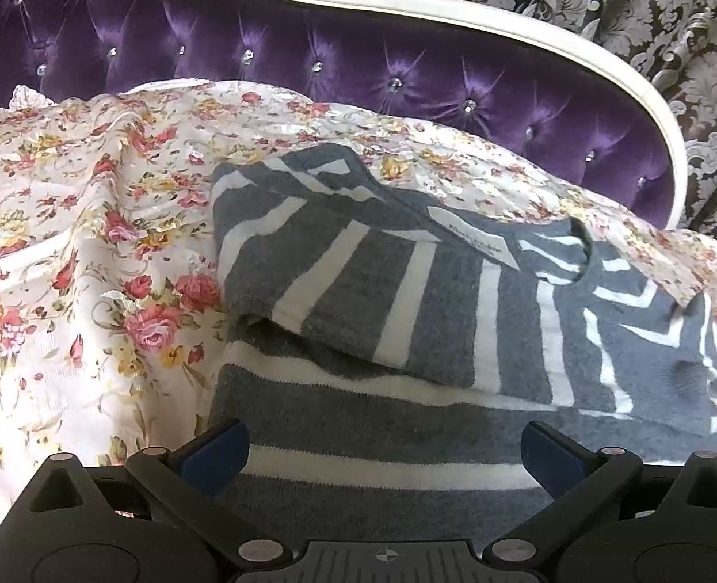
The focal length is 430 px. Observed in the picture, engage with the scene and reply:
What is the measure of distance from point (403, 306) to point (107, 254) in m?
0.149

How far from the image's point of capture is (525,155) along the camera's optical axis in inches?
19.42

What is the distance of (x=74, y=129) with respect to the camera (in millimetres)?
314

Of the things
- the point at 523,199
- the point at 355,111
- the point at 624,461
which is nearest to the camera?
the point at 624,461

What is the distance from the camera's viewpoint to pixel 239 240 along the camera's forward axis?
198 mm

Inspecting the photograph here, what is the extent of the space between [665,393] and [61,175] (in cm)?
43.3

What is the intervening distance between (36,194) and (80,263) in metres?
0.120

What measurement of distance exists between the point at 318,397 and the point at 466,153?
15.38 inches

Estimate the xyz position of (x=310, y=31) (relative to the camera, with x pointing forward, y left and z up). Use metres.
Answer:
(0.447, 0.061, 0.313)

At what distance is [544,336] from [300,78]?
0.420 metres

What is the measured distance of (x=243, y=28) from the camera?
0.441 meters

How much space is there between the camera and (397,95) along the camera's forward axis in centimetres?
47.3

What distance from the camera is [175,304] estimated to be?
181mm

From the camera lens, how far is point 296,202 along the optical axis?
0.245m

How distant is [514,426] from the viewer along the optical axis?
0.170 m

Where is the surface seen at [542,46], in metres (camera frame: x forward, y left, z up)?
(0.446, -0.226, 0.318)

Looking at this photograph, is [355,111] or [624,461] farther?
[355,111]

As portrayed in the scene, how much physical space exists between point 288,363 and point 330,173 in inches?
6.78

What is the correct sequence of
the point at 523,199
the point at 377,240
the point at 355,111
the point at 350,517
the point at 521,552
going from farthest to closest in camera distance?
the point at 355,111 > the point at 523,199 > the point at 377,240 > the point at 350,517 > the point at 521,552

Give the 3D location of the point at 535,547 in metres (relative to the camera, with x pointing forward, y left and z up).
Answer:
(0.056, -0.028, -0.041)

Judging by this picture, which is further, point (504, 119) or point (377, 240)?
point (504, 119)

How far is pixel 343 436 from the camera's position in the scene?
15.3 centimetres

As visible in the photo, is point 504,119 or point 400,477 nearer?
point 400,477
